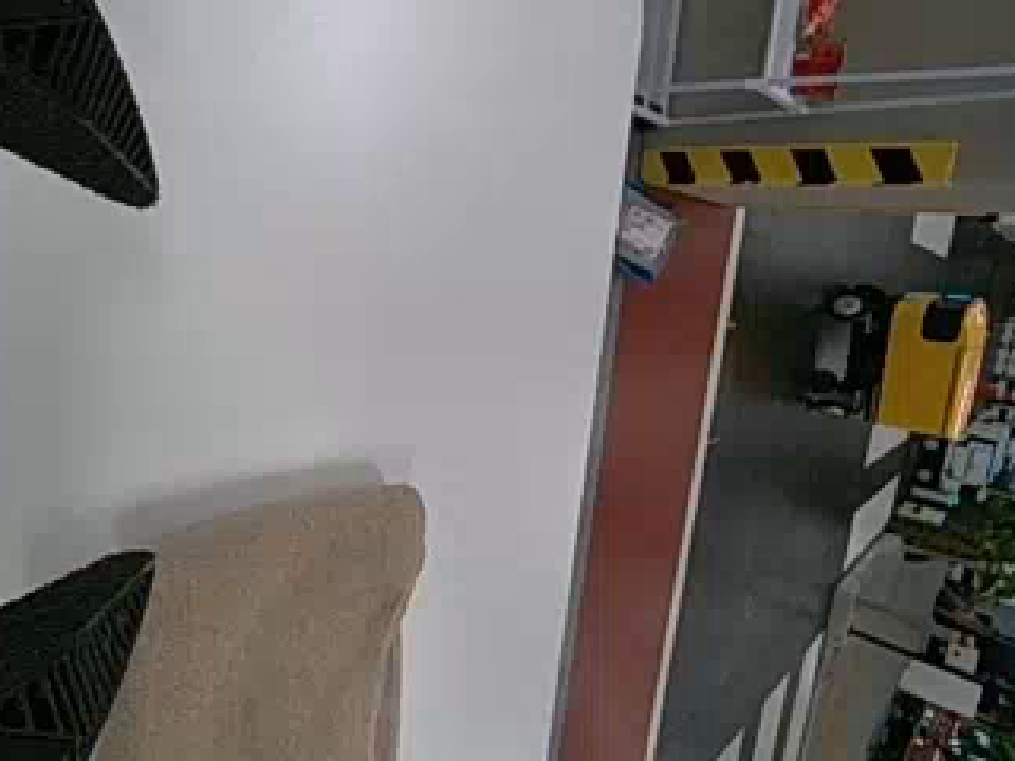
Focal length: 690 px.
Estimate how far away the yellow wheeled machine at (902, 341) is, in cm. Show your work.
Actual span ≈ 71.0 cm
Endpoints: (885, 423), (912, 296)
Span in pixels = √((912 - 885)² + (423 - 296)²) = 130 px
Depth = focal length × actual span / span in pixels = 690 × 71.0 / 130 = 376.8 cm
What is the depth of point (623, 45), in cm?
49.2
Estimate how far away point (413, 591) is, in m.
0.406
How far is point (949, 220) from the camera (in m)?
6.216
